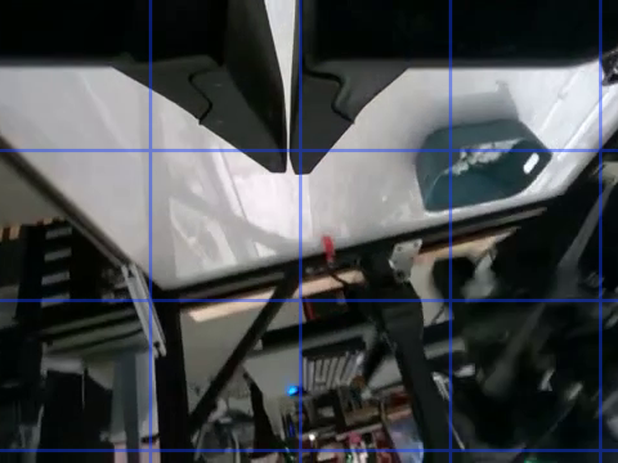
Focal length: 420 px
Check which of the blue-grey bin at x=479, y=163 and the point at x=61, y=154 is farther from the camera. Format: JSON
{"estimate": "blue-grey bin at x=479, y=163"}
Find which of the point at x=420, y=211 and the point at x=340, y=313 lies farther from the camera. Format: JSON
{"estimate": "point at x=340, y=313"}
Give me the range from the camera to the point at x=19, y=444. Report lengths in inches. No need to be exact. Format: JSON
{"estimate_in": 24}
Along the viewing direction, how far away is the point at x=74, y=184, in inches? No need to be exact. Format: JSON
{"estimate_in": 17}
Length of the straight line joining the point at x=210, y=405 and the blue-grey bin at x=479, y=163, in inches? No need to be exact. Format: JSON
{"estimate_in": 20}
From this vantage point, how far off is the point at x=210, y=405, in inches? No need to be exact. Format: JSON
{"estimate_in": 24}
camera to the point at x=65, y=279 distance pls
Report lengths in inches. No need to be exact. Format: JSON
{"estimate_in": 27}
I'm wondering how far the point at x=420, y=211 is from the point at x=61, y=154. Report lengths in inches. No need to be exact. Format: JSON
{"estimate_in": 19}
